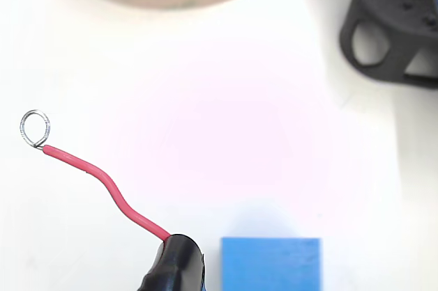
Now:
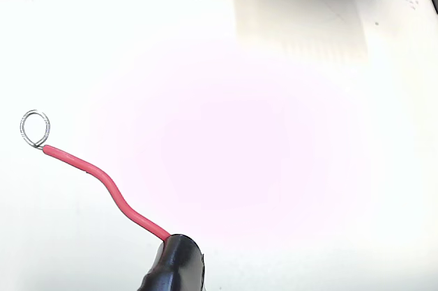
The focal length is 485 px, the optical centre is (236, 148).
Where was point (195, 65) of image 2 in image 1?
[362, 189]
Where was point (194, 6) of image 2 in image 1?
[359, 120]
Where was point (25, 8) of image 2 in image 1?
[186, 106]
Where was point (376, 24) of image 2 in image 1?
out of view
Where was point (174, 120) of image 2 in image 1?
[345, 245]
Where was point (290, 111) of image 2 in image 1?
[434, 233]
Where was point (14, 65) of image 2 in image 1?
[185, 178]
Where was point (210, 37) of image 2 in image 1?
[375, 158]
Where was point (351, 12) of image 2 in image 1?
out of view
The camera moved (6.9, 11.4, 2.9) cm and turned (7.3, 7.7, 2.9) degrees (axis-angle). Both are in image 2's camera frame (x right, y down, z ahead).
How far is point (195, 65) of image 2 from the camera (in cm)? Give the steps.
Same point in image 1: (362, 189)
Lens distortion: too large to triangulate
Depth: about 28.6 cm
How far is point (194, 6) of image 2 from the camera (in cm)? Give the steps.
Same point in image 1: (359, 120)
Lens distortion: too large to triangulate
Depth: about 30.7 cm
